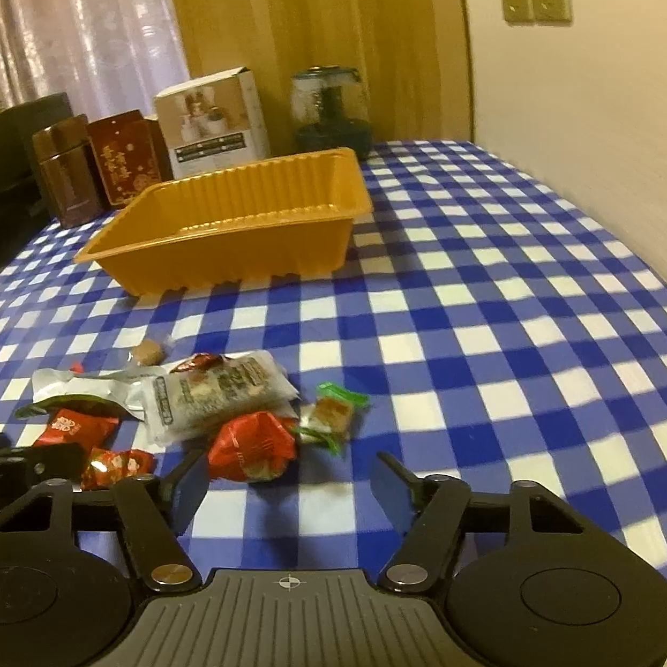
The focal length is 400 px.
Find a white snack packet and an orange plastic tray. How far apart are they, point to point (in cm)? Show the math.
White snack packet: pixel (184, 404), depth ≈ 21.2 cm
Orange plastic tray: pixel (291, 201), depth ≈ 46.8 cm
Difference in the image plane ≈ 22.9 cm
Depth difference = 46.8 - 21.2 = 25.6 cm
Total distance = √(difference in the image plane² + depth difference²) = √(22.9² + 25.6²) = 34.3 cm
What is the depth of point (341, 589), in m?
0.055
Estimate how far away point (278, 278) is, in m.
0.357
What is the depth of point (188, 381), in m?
0.226
